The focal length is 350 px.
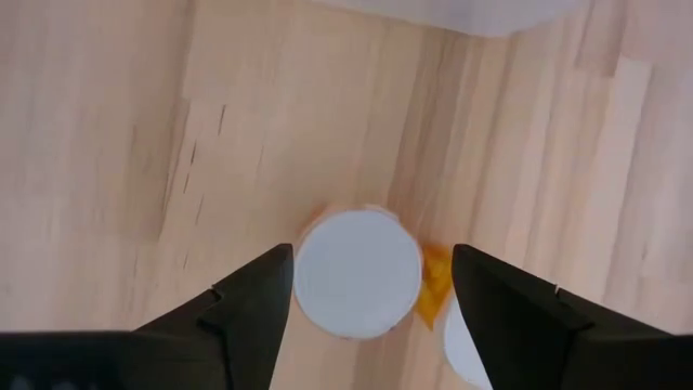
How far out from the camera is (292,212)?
0.604 feet

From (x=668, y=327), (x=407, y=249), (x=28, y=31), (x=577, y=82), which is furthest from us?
(x=668, y=327)

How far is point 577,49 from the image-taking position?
0.199 m

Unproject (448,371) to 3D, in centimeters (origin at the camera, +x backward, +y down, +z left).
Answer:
(-20.6, 10.3, -6.1)

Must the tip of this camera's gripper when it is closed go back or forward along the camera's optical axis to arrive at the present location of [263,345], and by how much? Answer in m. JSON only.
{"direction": "back", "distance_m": 0.030}

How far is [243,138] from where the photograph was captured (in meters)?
0.177

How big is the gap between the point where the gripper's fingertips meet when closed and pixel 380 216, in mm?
16

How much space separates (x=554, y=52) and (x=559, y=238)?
108 millimetres

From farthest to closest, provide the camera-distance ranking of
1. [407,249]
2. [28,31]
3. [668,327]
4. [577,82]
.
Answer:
1. [668,327]
2. [577,82]
3. [28,31]
4. [407,249]

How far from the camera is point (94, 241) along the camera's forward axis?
0.170m

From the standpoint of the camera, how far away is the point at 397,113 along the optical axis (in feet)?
0.613

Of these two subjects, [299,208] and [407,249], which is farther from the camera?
[299,208]

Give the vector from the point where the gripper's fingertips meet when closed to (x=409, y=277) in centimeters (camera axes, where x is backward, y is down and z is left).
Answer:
(-1.1, 0.9, -1.2)

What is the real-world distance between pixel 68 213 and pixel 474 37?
226mm

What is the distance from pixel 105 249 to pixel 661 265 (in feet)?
1.058

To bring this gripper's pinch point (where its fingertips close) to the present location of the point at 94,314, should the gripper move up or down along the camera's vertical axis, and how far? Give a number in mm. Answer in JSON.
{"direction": "down", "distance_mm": 40}

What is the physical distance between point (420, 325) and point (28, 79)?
0.233m

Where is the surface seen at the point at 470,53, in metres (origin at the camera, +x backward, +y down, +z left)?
(-0.190, -0.078, -0.068)

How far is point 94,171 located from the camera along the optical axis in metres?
0.168

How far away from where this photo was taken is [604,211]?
20.9 centimetres

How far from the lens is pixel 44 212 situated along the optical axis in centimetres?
16.6

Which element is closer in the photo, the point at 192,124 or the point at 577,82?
the point at 192,124

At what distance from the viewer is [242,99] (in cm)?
17.5

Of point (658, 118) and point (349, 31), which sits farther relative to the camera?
point (658, 118)

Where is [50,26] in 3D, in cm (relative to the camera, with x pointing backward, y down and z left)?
(-16.1, -7.9, 13.7)

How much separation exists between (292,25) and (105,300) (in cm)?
16.7

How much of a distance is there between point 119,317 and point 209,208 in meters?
0.071
